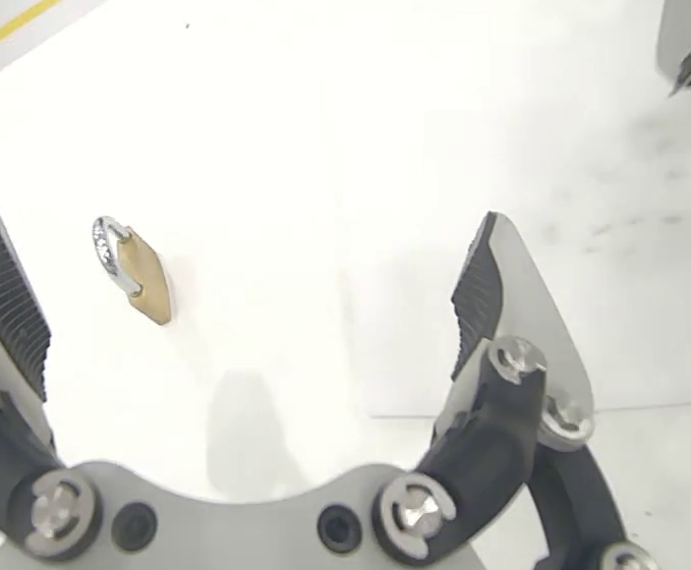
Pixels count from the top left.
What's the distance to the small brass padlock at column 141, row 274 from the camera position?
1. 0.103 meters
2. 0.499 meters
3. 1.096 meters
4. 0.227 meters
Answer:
4
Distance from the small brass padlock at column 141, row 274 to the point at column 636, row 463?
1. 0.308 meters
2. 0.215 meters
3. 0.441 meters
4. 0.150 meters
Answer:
2
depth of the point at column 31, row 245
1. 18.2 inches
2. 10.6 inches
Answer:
2
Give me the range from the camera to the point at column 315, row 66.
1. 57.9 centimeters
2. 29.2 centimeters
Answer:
2
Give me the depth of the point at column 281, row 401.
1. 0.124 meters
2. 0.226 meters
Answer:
2
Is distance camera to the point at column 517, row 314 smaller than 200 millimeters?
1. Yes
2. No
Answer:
1
